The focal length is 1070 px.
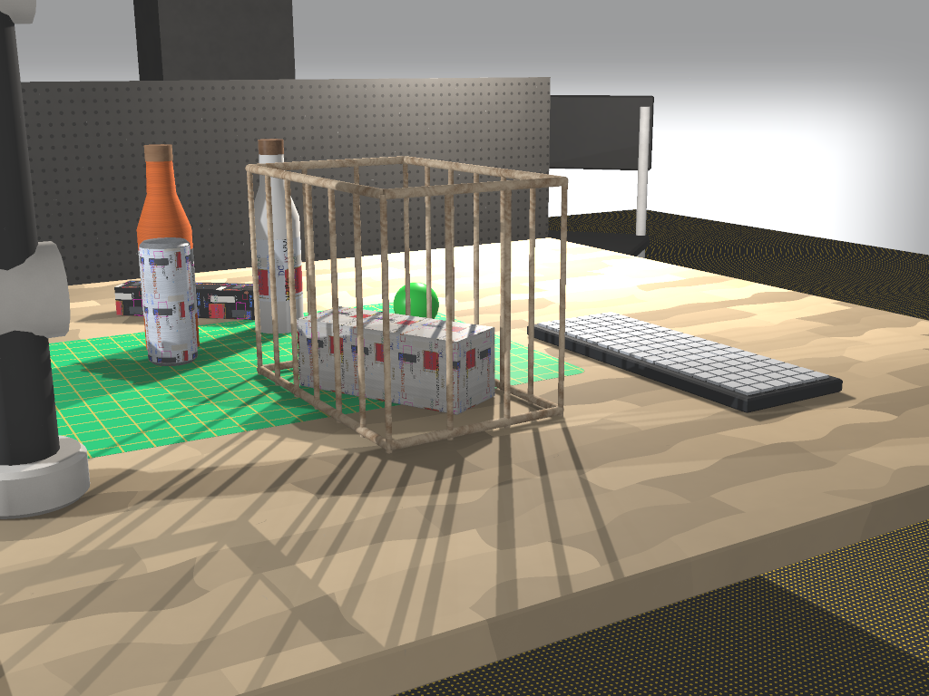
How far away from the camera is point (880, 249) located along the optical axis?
18.465ft

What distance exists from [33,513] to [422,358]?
372 millimetres

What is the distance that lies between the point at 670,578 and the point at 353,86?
4.243 ft

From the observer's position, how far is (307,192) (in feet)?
3.162

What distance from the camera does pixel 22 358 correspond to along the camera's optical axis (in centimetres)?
76.3

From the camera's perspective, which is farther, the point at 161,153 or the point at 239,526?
the point at 161,153

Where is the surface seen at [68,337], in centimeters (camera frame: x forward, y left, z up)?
(129.7, 47.8, 1.3)

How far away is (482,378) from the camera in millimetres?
1026

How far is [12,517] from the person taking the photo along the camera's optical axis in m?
0.769

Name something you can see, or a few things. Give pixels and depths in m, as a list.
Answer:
- bottle (275, 155): 1.273 m
- keyboard (689, 362): 1.110 m

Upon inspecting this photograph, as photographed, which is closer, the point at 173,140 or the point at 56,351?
the point at 56,351

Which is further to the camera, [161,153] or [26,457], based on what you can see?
[161,153]

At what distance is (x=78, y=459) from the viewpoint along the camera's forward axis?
797 millimetres

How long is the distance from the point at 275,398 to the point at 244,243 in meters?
0.766

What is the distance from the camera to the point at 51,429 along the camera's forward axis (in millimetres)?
792

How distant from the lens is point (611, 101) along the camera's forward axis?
302.1 centimetres

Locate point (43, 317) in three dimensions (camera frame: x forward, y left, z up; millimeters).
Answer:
(759, 298, 21)

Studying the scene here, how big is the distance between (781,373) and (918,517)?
267 mm
